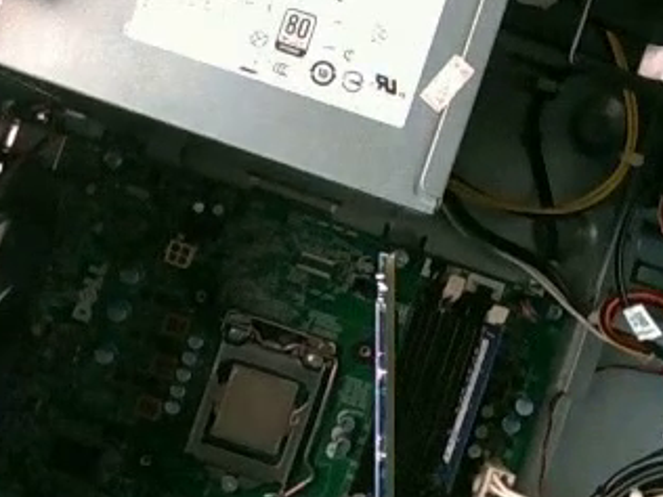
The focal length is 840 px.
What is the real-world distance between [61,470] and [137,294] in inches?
3.23

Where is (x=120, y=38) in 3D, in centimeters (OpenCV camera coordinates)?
(-5.6, -5.6, 21.8)

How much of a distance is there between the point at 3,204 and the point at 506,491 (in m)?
0.22

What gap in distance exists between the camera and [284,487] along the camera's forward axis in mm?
365

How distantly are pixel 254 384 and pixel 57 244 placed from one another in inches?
4.12

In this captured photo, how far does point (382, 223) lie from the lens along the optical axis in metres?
0.37

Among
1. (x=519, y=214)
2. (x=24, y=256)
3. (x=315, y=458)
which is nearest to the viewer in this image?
(x=24, y=256)

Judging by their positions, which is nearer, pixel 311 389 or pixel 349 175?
pixel 349 175

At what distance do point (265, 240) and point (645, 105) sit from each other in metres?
0.18

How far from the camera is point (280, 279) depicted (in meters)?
0.36

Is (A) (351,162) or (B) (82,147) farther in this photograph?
(B) (82,147)

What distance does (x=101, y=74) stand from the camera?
21.9 centimetres

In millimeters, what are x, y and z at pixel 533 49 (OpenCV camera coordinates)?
(92, -91, 376)

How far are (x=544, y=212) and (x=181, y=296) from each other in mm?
157

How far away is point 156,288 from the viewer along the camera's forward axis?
1.185 ft

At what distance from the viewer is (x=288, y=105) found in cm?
22.1

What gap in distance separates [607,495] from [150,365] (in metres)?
0.19

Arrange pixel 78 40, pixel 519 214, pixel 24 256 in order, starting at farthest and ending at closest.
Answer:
1. pixel 519 214
2. pixel 24 256
3. pixel 78 40

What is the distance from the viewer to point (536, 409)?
0.37 metres

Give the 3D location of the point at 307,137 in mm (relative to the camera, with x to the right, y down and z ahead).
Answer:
(-6, -30, 222)

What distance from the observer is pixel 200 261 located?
362 millimetres

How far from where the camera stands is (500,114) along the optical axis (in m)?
0.38

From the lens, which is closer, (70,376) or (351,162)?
(351,162)
